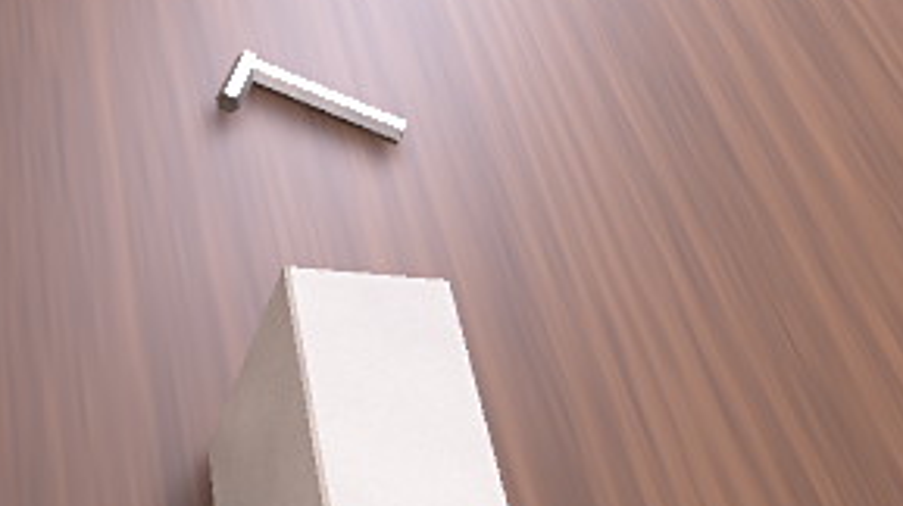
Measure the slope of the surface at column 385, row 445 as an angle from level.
~0 degrees.
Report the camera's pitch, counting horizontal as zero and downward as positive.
~42 degrees.
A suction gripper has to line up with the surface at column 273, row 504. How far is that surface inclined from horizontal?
~90 degrees.
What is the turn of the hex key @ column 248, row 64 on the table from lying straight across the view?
~11 degrees.
